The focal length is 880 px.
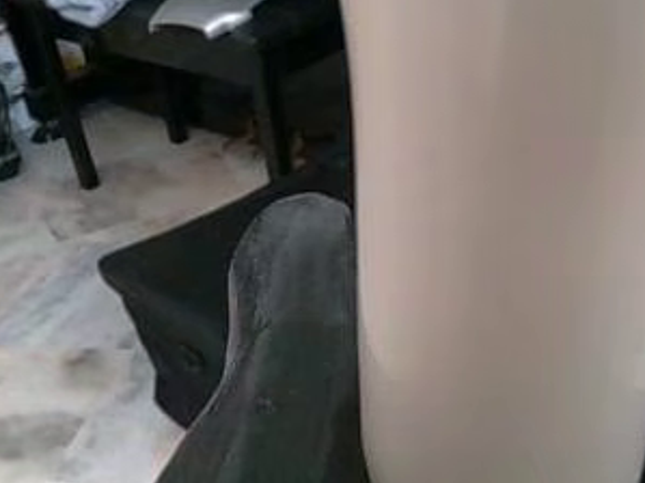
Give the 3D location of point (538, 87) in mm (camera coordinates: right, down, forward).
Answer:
(16, -12, 64)

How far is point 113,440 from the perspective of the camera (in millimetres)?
1251

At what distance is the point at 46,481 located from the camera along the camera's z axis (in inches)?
47.43

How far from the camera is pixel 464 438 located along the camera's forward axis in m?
0.06

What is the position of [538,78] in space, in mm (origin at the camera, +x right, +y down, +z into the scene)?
(16, -12, 64)

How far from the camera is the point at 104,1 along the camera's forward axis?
1454 millimetres

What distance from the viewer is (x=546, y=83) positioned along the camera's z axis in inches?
2.50

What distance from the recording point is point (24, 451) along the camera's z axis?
1.26 m

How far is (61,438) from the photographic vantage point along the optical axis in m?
1.27

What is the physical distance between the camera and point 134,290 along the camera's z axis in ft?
3.70

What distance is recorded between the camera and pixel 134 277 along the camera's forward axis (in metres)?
1.15

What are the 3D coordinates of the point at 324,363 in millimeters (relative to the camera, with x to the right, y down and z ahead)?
(0, 10, 72)
